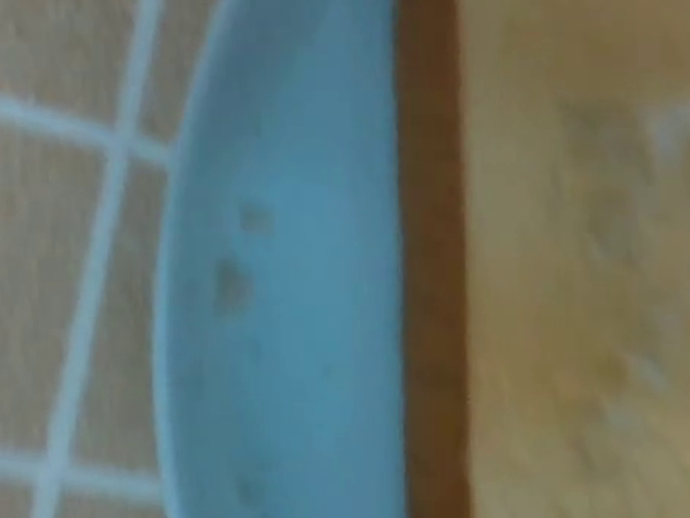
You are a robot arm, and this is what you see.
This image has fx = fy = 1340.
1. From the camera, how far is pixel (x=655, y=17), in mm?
173 mm
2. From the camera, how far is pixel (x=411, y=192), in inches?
6.8 in
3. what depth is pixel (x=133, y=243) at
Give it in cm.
16.8 cm
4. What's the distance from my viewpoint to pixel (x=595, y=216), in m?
0.169 m
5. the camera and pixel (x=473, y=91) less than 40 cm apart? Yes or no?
yes
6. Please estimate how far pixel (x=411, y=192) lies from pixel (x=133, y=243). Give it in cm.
3.6 cm
